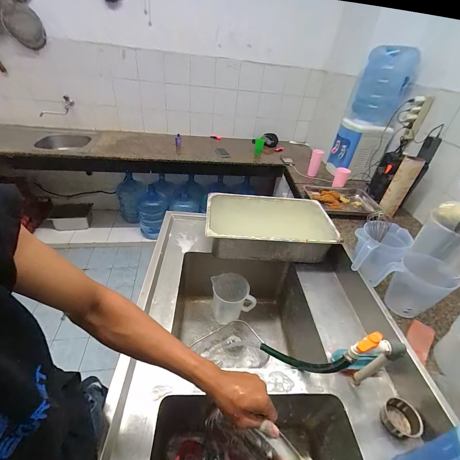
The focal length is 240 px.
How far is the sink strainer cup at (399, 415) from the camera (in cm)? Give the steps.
Opposite edges: (380, 418), (421, 418)
Real size ≈ 9.7 cm
Apparent size = 421 - 380 = 41 px
Depth = focal length * real size / apparent size = 240 * 9.7 / 41 = 56.8 cm
